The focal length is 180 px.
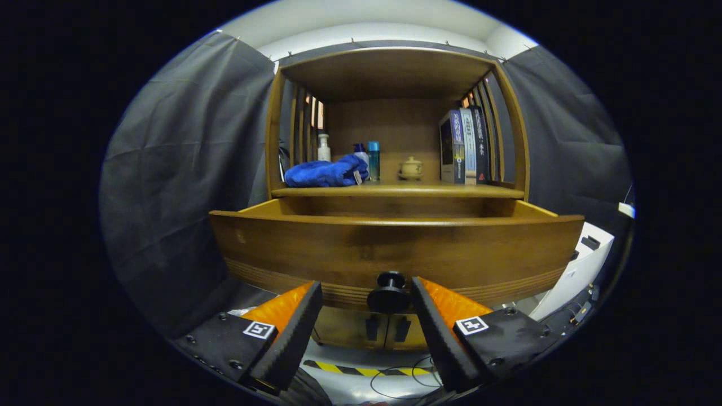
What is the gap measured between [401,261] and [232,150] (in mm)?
1101

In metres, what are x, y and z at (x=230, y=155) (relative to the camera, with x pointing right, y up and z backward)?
(-0.762, 0.354, -0.787)

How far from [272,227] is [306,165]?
0.303m

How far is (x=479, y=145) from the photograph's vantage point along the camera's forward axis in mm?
430

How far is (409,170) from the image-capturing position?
0.588 meters

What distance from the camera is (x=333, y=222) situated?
179 mm

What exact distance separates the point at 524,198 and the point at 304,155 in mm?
605

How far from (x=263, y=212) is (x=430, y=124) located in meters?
0.658

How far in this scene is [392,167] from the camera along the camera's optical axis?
0.688m

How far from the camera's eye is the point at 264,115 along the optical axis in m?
1.000

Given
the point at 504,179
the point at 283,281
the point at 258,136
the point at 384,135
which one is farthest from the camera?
the point at 258,136

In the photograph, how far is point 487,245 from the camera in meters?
0.158

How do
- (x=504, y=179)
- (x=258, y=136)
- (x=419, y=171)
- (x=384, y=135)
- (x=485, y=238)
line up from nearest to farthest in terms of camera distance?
(x=485, y=238)
(x=504, y=179)
(x=419, y=171)
(x=384, y=135)
(x=258, y=136)

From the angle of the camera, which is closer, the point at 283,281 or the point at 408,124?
the point at 283,281

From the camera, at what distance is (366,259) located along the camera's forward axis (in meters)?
0.184

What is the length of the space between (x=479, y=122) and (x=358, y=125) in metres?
0.451

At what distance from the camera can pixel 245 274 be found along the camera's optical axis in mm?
237

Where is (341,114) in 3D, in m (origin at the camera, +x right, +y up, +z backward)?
(-0.102, 0.449, -0.654)

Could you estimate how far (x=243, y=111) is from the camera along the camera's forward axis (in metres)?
0.796

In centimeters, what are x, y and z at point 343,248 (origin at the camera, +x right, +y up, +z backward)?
(-2.3, -4.4, -18.5)

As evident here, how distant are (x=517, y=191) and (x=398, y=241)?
0.331 m

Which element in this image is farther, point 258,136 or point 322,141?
point 258,136
